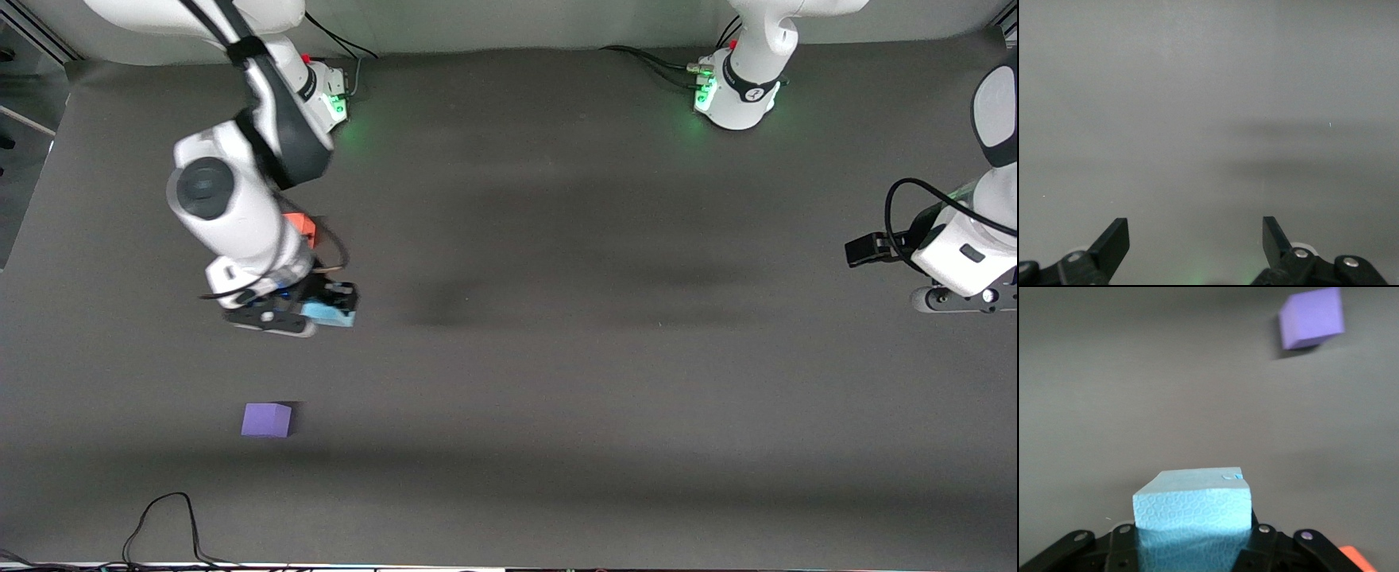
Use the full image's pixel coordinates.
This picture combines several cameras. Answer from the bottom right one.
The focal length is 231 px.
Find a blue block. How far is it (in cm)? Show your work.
Pixel: (1192, 504)
Edges: (1132, 500), (1251, 500)
Apparent span = 1251 - 1132 = 119 px
Physical span ≈ 6.0 cm
Depth = focal length · physical span / apparent span = 231 · 6.0 / 119 = 11.6 cm
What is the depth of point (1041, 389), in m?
0.385
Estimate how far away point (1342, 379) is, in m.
0.372
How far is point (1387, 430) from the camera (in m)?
0.379
